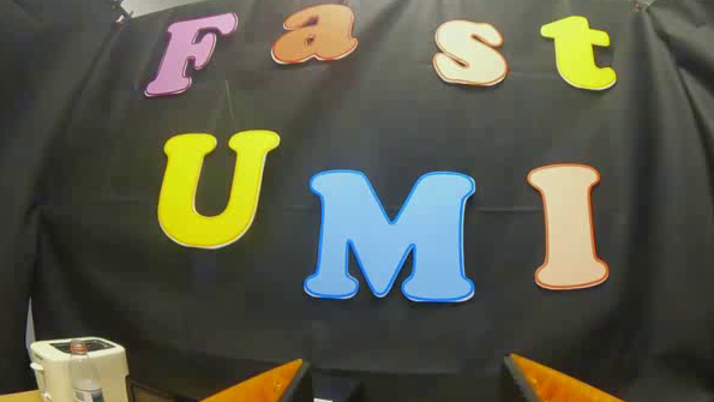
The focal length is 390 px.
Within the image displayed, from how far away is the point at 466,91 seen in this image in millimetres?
829

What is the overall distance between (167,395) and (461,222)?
2.063 feet

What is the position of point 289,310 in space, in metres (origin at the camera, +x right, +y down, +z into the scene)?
(-0.145, 0.257, 0.769)

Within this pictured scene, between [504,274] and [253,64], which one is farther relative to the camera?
[253,64]

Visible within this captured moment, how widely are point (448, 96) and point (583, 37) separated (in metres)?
0.468

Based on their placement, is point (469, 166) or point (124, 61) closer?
point (469, 166)

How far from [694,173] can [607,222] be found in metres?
0.289

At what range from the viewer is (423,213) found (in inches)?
29.99

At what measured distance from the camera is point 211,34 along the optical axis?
103.6cm

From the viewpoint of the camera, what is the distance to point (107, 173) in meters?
0.938

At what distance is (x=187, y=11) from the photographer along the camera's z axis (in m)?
1.103

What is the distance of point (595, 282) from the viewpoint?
0.655 m

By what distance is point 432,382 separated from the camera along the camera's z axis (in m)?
0.673

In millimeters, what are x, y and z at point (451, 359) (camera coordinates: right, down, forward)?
(179, 353, 678)

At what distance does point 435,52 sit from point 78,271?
3.824 ft

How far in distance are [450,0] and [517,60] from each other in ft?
1.003

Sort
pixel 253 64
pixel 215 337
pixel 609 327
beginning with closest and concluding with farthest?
1. pixel 609 327
2. pixel 215 337
3. pixel 253 64

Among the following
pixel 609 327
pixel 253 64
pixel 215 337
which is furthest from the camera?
pixel 253 64

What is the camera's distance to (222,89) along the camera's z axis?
3.174ft

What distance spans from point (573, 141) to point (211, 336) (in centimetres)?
95.4

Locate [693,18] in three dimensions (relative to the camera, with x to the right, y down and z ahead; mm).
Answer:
(929, -607, 654)

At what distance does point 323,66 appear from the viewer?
0.926 metres

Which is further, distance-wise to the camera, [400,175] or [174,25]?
[174,25]
